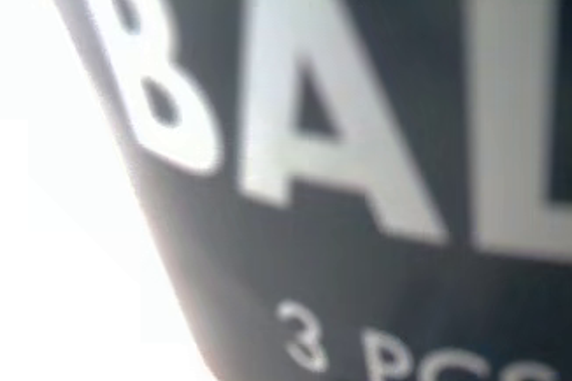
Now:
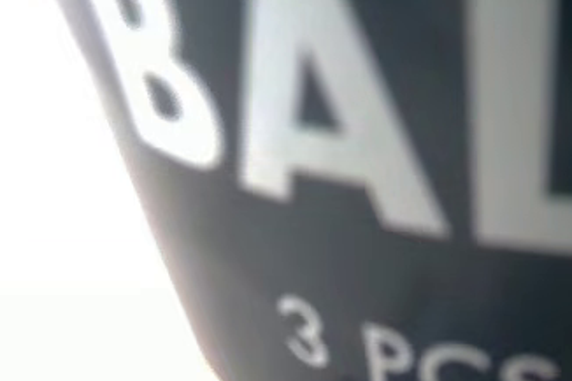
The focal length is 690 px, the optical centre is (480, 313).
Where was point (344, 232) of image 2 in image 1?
moved
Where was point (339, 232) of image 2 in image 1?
moved
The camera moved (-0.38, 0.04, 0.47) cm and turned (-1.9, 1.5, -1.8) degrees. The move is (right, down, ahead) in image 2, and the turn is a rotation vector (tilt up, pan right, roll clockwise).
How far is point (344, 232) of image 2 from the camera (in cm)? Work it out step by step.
Same point in image 1: it moved, so can't triangulate
Depth: about 3.9 cm
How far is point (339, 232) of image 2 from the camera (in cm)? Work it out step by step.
Same point in image 1: it moved, so can't triangulate
Depth: about 3.9 cm
